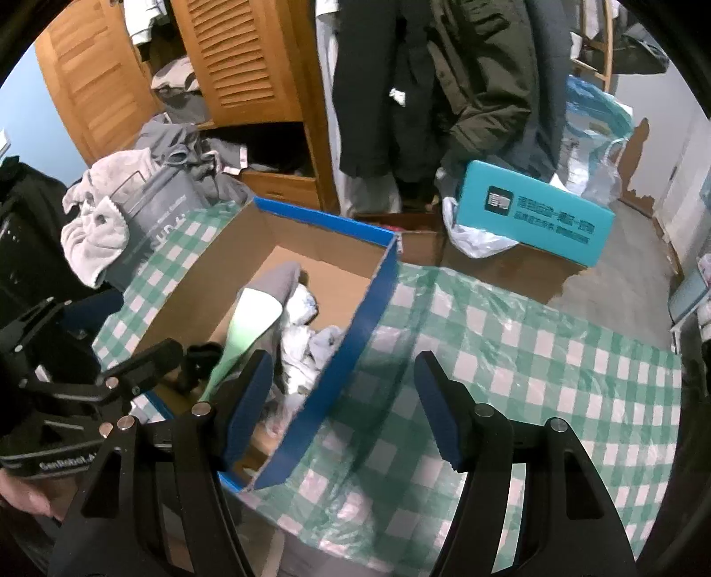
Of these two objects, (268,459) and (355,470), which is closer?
(268,459)

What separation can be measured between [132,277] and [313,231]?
1.590 feet

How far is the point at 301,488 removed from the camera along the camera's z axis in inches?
9.84

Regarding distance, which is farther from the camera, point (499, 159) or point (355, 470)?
point (499, 159)

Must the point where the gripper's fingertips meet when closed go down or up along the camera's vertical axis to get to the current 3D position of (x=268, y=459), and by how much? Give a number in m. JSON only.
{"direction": "down", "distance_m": 0.104}

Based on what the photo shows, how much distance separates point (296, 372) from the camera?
0.981ft

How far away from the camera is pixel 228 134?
90.0 centimetres

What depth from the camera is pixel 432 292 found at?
0.36 meters

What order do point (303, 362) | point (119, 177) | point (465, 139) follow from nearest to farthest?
point (303, 362) → point (465, 139) → point (119, 177)

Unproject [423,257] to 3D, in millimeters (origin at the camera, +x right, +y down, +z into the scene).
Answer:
(230, -87, 772)

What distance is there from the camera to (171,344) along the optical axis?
4.84 inches

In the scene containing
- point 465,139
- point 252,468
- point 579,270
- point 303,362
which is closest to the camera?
point 252,468

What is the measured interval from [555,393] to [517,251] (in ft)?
1.06

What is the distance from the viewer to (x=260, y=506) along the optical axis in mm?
235

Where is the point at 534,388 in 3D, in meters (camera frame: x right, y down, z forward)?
(0.252, 0.134, 0.280)

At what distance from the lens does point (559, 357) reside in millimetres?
289

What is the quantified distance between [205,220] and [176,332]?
315 mm

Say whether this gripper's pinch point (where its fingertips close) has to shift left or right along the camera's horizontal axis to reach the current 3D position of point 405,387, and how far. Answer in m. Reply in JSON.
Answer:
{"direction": "right", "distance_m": 0.069}

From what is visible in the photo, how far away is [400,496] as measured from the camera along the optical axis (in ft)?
0.76

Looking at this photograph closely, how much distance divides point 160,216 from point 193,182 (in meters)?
0.13

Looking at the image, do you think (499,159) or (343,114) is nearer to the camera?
(499,159)

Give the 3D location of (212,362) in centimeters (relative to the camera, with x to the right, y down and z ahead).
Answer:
(-18.3, 10.5, 33.9)

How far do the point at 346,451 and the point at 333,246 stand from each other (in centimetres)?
26.3

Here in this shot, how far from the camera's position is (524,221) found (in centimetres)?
43.6

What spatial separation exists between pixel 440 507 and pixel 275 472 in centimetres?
18.6

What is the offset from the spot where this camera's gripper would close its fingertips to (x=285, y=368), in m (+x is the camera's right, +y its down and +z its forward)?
(-0.069, 0.058, 0.175)

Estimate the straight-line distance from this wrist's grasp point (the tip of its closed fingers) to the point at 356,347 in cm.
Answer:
17.2
